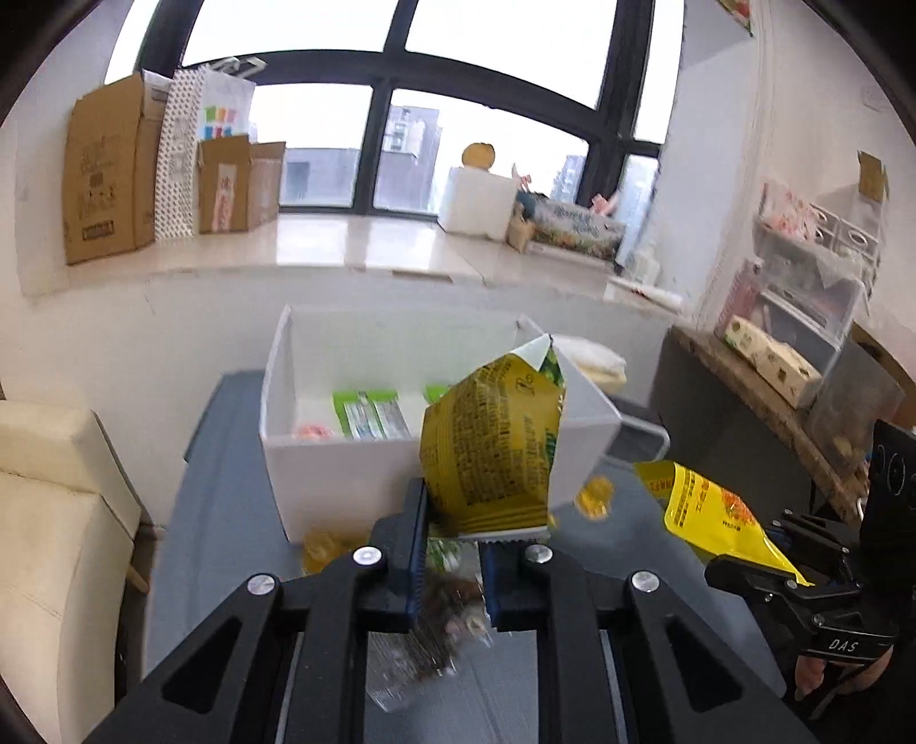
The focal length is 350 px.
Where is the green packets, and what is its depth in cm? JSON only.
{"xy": [372, 415], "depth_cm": 38.6}
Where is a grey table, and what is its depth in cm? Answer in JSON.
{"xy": [229, 515], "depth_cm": 25.5}
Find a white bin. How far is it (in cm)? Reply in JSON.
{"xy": [321, 464], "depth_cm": 20.8}
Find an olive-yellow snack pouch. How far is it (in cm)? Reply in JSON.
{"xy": [496, 447], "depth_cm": 8.6}
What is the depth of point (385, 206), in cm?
91.7
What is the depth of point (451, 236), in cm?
78.7
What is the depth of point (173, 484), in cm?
58.3
